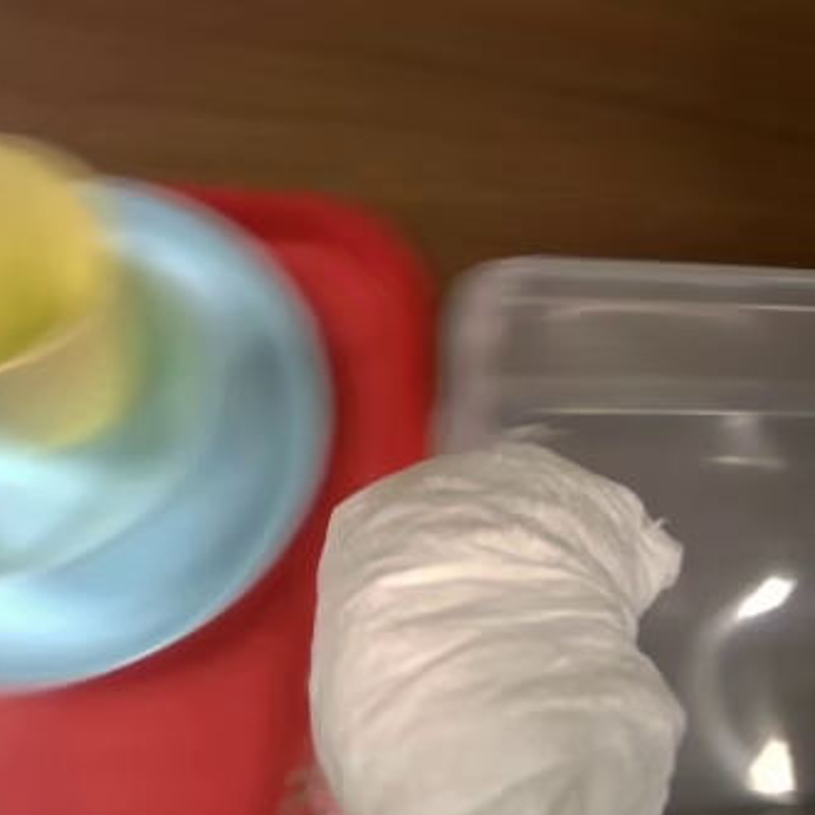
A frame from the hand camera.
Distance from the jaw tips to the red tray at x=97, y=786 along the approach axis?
Approximately 11.7 centimetres
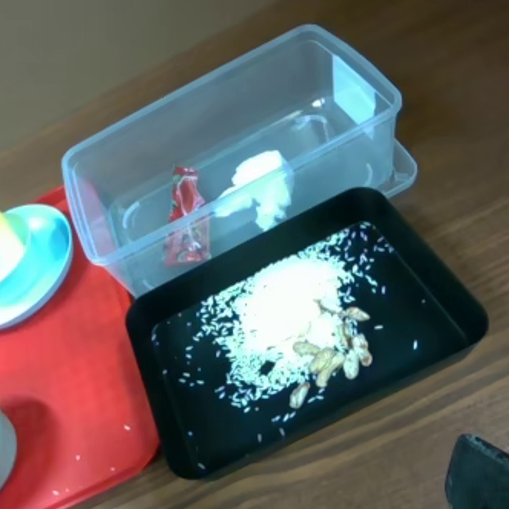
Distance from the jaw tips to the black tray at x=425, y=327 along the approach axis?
Approximately 28.6 centimetres
